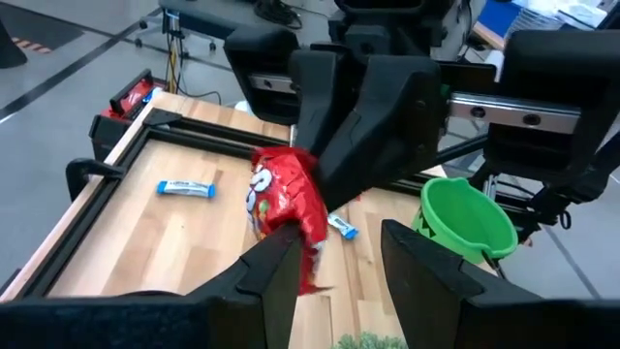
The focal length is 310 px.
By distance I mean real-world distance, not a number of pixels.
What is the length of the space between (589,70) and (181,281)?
46.0 centimetres

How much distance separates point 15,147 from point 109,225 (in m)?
1.591

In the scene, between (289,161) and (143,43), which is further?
(143,43)

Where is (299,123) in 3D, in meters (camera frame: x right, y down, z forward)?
(-0.006, -0.024, 0.141)

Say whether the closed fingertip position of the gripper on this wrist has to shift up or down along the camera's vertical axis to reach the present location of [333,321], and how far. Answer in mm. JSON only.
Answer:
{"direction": "down", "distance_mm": 189}

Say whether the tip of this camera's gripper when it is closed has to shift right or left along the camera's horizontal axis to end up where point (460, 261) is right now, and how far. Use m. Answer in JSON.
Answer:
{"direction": "right", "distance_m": 0.025}

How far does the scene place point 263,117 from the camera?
8.49 inches

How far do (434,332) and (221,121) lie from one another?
71.4cm

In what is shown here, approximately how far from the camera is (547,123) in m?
0.123

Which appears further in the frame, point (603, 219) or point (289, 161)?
point (603, 219)

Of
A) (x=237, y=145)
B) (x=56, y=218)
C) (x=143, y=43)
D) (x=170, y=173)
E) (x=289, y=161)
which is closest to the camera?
(x=289, y=161)

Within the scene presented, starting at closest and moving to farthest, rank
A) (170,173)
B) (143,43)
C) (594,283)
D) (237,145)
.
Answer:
(170,173), (237,145), (594,283), (143,43)

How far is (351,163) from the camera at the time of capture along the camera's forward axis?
12.5 cm

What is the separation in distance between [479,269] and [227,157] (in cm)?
61.2

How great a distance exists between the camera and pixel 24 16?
2425 mm

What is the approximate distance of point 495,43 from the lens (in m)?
2.007

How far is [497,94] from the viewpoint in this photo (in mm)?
130

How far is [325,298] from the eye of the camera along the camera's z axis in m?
0.475

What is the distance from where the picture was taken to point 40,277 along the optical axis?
0.367m

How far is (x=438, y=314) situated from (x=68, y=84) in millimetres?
2599

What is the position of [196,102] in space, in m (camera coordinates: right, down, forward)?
(-0.279, -0.180, 0.750)

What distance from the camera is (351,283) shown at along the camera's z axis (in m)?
0.508

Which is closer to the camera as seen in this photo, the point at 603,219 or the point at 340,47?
the point at 340,47

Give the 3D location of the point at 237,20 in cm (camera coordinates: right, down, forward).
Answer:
(-20.8, -43.3, 86.4)

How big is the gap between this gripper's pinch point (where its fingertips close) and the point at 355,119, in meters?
0.048

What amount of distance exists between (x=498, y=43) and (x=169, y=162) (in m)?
2.215

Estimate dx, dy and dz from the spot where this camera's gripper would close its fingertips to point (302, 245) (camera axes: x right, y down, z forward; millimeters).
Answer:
(-13, 2, -13)
